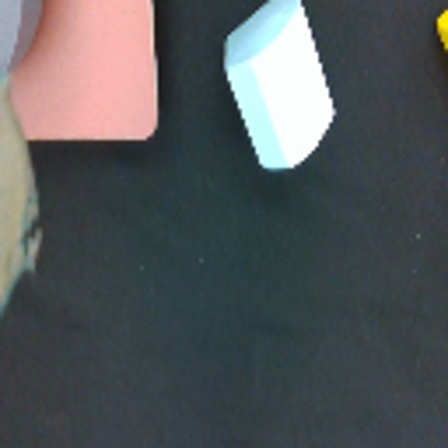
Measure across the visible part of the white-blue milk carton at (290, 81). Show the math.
Physical span: about 5.0 cm
Edges: (235, 100), (321, 71)
Span in the image = sqrt((321 - 235)^2 + (100 - 71)^2) = 91 px
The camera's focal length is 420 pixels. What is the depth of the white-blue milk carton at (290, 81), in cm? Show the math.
Distance = focal length * physical span / span in the image = 420 * 5.0 / 91 = 23.1 cm
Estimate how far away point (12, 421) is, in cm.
37.2
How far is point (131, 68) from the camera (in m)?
0.268
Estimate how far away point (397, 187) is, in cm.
30.9
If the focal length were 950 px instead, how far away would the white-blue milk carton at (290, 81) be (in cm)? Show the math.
Distance = focal length * physical span / span in the image = 950 * 5.0 / 91 = 52.2 cm
